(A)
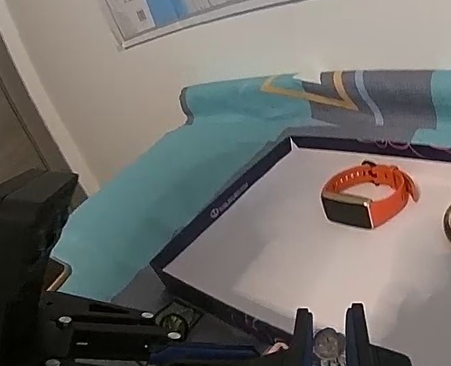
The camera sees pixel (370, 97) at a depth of forty-three centimetres.
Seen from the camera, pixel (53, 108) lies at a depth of one hundred forty-two centimetres.
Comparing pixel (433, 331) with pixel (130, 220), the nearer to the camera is pixel (433, 331).
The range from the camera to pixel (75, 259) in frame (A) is forty-six centimetres.
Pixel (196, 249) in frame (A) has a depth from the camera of thirty-four centimetres.
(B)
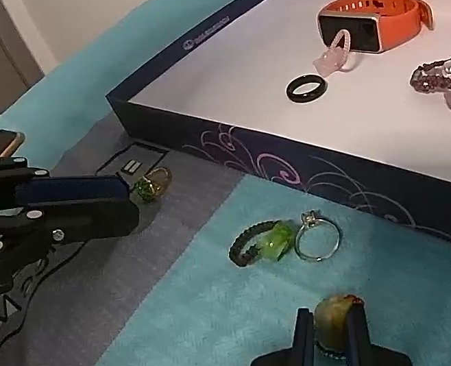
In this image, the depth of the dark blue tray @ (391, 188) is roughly thirteen centimetres.
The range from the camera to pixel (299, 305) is fourteen centimetres.
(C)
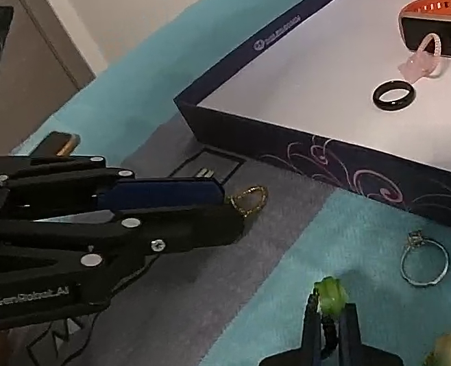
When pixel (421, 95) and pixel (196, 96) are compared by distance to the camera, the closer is pixel (421, 95).
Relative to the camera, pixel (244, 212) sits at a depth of twenty centimetres.
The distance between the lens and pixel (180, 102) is twenty-four centimetres.
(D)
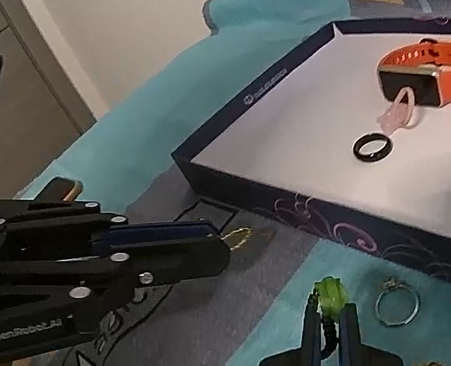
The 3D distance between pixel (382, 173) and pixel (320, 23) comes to thirty centimetres.
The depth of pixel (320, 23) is forty-five centimetres.
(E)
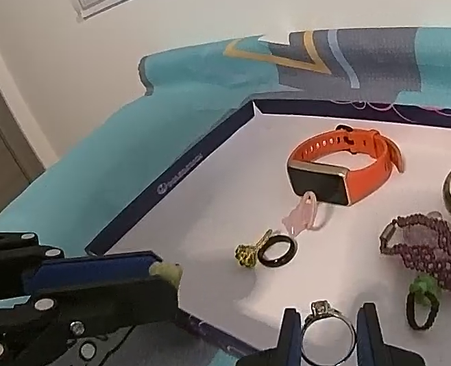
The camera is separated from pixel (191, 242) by twenty-eight centimetres.
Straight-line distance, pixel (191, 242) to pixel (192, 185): five centimetres.
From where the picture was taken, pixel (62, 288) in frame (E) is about fourteen centimetres away.
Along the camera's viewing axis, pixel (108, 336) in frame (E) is twenty-four centimetres out.
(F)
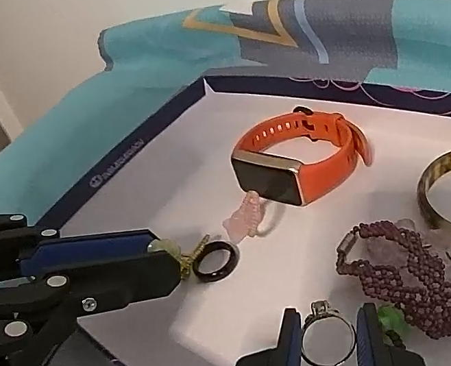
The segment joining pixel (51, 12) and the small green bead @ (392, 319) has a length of seventy-seven centimetres.
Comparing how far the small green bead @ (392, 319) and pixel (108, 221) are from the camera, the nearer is the small green bead @ (392, 319).
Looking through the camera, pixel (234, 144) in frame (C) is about twenty-three centimetres away.
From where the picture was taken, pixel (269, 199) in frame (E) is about twenty-eight centimetres away.
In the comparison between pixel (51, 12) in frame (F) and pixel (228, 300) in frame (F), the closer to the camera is pixel (228, 300) in frame (F).
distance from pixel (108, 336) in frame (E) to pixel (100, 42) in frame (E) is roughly sixty-three centimetres
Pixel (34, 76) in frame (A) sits one hundred thirty-six centimetres from the camera.
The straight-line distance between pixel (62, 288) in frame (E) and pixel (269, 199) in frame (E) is seventeen centimetres.
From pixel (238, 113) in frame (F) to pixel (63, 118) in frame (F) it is twenty-six centimetres.
